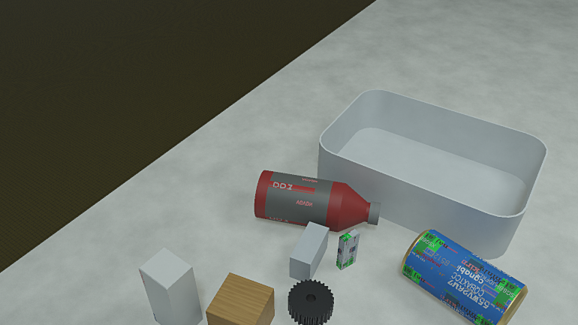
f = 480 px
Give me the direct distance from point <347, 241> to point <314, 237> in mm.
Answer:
44
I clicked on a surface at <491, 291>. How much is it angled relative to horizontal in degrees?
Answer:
28
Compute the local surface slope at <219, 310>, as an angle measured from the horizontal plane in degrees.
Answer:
0
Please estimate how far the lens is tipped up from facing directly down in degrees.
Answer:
50
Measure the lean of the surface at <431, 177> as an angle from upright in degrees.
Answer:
90
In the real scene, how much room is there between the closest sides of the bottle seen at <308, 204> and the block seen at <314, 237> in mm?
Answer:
7
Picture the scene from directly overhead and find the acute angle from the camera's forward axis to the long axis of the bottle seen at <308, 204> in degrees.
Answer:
77
